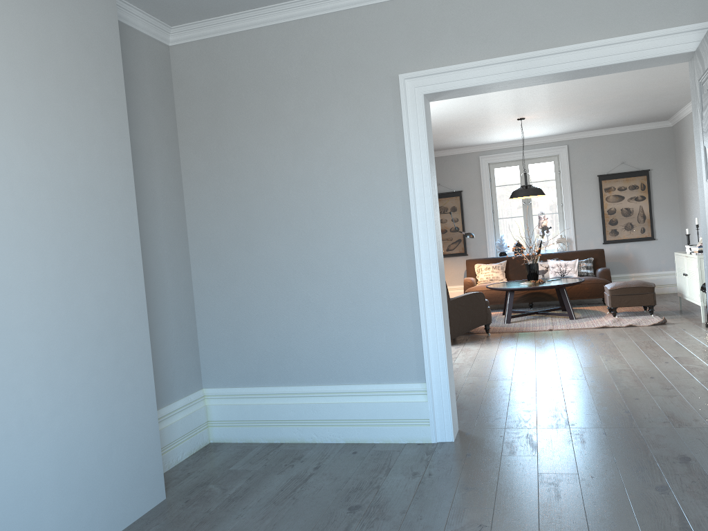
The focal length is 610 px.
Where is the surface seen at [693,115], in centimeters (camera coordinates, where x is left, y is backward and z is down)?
(-188, -339, -81)

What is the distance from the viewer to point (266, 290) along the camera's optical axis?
13.0ft

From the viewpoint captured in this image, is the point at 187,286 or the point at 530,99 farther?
the point at 530,99

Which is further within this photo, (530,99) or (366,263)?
(530,99)

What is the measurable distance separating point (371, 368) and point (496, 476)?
1.03 metres

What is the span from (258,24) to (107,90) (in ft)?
4.09

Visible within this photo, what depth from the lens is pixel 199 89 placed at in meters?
4.03

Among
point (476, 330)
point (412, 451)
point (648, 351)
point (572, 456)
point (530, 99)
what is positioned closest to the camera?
point (572, 456)

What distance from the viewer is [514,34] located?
11.4ft

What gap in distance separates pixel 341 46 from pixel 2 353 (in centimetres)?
253

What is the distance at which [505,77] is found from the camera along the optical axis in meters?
3.47

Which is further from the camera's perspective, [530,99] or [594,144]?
[594,144]

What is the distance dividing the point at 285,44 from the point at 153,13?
81 cm

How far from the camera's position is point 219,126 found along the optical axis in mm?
4002

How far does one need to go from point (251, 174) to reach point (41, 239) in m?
1.64

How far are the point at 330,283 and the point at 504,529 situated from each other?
1809 millimetres

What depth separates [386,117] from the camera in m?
3.69

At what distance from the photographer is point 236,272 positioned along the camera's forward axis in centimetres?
402

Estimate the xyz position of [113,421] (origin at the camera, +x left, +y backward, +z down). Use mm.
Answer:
(1118, -2844, 742)

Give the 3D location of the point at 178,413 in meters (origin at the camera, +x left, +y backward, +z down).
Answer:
(1.09, -3.80, 0.94)

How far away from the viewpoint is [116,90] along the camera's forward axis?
10.1 ft

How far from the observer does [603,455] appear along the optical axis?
3.22 m

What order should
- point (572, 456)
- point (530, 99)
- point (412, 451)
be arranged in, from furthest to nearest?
point (530, 99)
point (412, 451)
point (572, 456)
